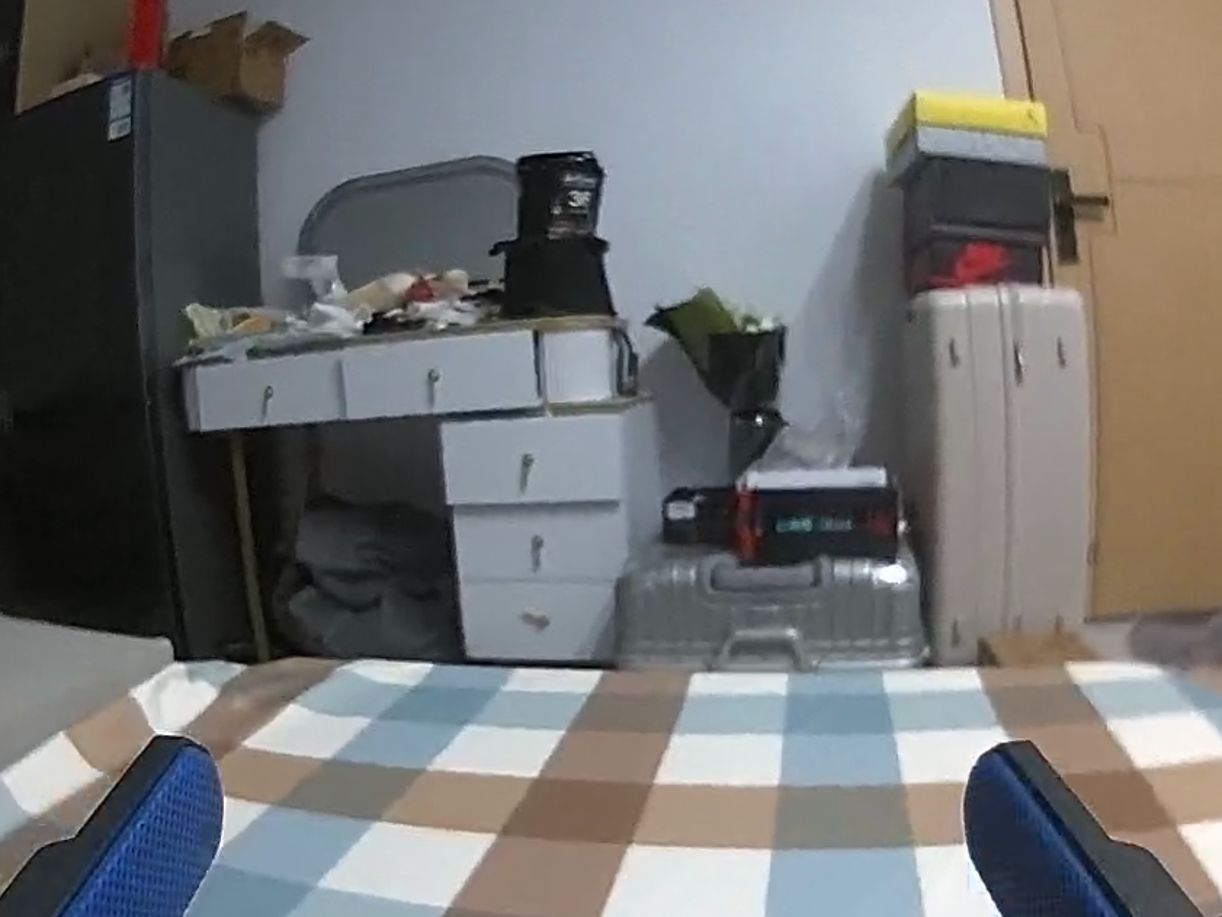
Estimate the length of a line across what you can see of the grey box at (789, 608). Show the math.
True span ~ 45.6 cm
Endpoints: (618, 608), (921, 608)
Span in pixels = 921 - 618 = 303 px
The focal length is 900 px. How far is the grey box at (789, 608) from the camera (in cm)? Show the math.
Distance from the camera = focal length * true span / span in pixels = 900 * 45.6 / 303 = 135.4 cm
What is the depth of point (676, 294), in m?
1.944
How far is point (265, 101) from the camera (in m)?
2.050
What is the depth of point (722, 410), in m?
1.903
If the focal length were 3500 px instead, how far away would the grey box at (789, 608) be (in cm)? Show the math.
Distance from the camera = focal length * true span / span in pixels = 3500 * 45.6 / 303 = 526.7 cm
